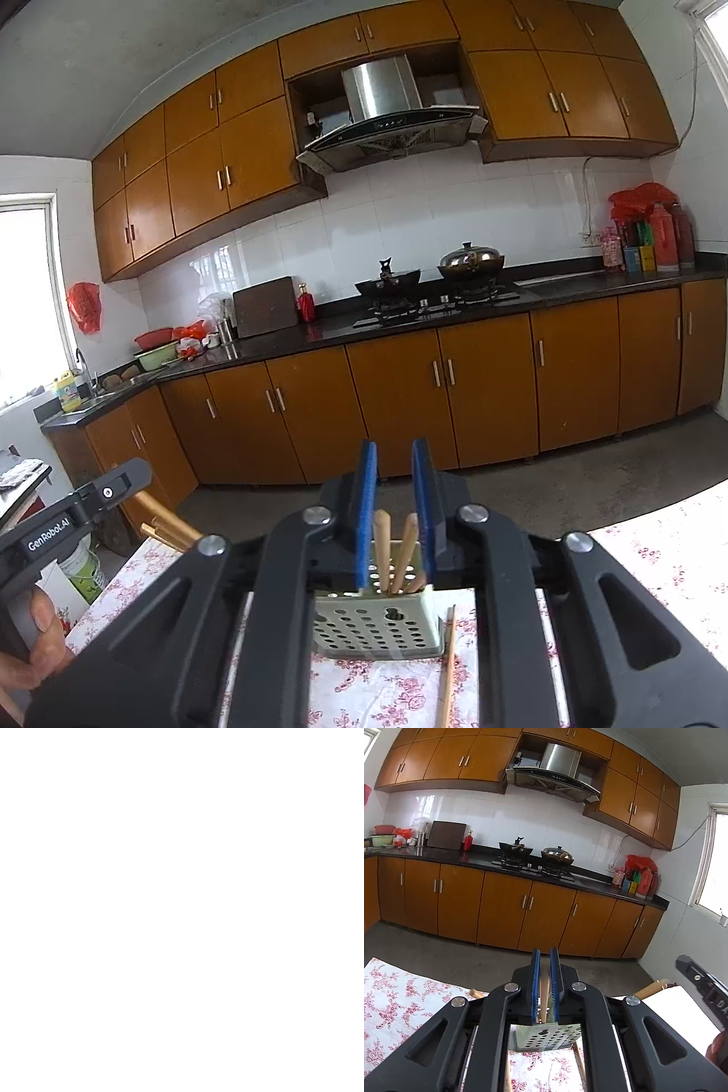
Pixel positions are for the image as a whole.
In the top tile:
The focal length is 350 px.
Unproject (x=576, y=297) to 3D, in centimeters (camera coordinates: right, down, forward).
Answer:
(82.4, -26.6, 114.8)

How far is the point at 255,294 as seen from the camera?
1949 millimetres

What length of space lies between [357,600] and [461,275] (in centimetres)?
139.0

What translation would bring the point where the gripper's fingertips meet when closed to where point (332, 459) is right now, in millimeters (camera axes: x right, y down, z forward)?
(-165, 410, 1447)

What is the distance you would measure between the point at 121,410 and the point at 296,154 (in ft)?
4.92

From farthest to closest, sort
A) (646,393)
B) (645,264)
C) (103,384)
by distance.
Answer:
(103,384)
(645,264)
(646,393)

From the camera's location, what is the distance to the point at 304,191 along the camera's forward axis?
1563 mm

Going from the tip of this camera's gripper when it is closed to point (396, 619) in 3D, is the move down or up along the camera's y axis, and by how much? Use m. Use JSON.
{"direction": "down", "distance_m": 0.177}

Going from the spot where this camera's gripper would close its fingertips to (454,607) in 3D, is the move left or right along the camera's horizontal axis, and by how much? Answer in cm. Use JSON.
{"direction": "right", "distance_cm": 8.4}

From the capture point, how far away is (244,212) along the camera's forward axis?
1.61m

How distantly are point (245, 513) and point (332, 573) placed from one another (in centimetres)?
178.0

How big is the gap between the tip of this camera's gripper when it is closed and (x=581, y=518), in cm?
127.7

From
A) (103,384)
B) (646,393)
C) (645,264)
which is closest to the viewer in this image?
(646,393)

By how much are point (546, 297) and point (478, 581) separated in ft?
4.47

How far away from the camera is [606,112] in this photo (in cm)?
100.0

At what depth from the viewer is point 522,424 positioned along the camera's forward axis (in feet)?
4.42

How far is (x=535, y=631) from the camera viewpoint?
4.2 centimetres

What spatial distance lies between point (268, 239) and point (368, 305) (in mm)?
726

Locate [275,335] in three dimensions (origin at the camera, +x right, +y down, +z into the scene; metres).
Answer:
(-0.475, -0.154, 1.810)

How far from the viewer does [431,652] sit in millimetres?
251

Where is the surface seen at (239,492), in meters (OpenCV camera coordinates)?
(-0.720, 0.727, 1.786)

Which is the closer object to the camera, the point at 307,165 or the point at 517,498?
the point at 517,498

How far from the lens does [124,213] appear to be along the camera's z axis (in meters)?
1.64

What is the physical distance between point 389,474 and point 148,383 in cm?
136.4

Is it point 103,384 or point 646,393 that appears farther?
point 103,384

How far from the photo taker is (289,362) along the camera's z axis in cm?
145.9

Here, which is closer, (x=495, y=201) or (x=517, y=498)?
(x=517, y=498)
